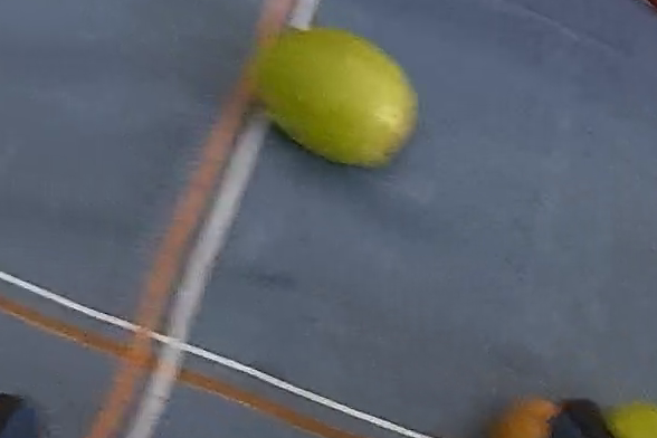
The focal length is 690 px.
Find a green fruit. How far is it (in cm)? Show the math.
Location: (327, 85)
Endpoints: (259, 55), (410, 131)
Size in pixels = √((410 − 259)² + (131 − 55)²) = 169 px
True size ≈ 5.1 cm
Depth = focal length × true size ÷ size in pixels = 690 × 5.1 ÷ 169 = 20.8 cm
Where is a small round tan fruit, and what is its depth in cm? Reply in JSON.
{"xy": [520, 434], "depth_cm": 17.0}
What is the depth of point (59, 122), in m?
0.214
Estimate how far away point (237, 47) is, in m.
0.234
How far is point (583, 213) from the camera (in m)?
0.219
